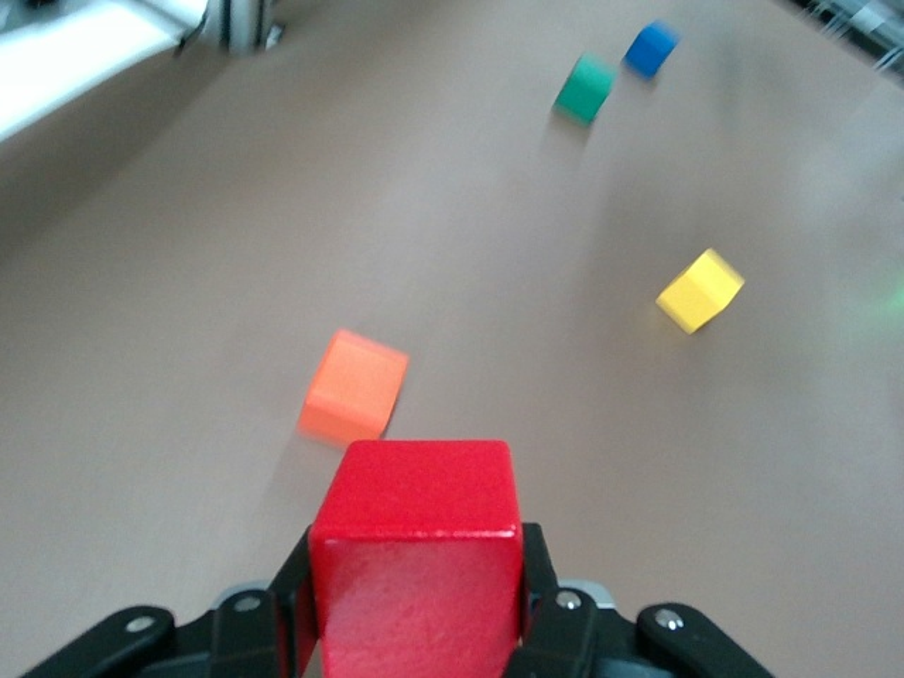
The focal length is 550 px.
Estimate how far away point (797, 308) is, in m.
0.638
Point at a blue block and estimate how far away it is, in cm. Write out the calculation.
Location: (657, 38)
Edges: (637, 38), (666, 59)
Apparent size = √((666 − 637)² + (59 − 38)²) = 36 px
True size ≈ 5.1 cm
Distance = focal length × true size ÷ apparent size = 550 × 5.1 ÷ 36 = 77.9 cm
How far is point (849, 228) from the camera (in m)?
0.799
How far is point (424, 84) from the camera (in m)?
0.597
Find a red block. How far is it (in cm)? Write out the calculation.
Location: (415, 530)
Edges: (312, 559), (521, 559)
Apparent size = 521 − 312 = 209 px
True size ≈ 4.7 cm
Distance = focal length × true size ÷ apparent size = 550 × 4.7 ÷ 209 = 12.4 cm
